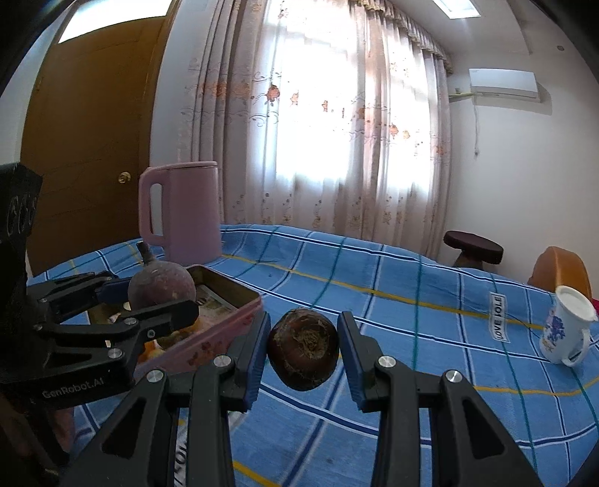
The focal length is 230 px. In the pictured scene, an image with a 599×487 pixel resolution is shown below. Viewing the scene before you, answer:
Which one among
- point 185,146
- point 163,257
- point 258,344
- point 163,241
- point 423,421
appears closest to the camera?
point 258,344

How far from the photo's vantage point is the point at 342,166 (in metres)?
1.343

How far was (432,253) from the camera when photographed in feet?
7.089

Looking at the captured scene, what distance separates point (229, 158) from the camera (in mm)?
988

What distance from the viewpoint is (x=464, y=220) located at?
6.458 feet

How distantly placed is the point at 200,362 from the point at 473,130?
109.93 inches

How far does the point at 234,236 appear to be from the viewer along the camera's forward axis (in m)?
0.544

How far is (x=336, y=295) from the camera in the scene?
36.3cm

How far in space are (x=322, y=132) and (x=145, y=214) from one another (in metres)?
1.118

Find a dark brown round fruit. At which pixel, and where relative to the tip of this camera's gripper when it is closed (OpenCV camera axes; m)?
(303, 348), offset (0.000, 0.006, -0.026)

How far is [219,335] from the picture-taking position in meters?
0.213

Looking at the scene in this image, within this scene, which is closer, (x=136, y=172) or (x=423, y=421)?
(x=423, y=421)

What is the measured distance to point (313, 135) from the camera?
116.4cm

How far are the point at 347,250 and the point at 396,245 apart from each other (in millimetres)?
1572

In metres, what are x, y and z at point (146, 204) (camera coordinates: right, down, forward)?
(-0.308, -0.106, 0.371)

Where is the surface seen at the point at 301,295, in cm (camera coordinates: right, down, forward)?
(-0.1, 5.9, 36.1)

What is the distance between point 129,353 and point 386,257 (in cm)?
39.5

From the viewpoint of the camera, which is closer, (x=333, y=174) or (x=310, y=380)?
(x=310, y=380)

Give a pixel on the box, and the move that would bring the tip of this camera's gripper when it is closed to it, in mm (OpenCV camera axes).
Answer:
(225, 322), offset (-79, 29, 89)
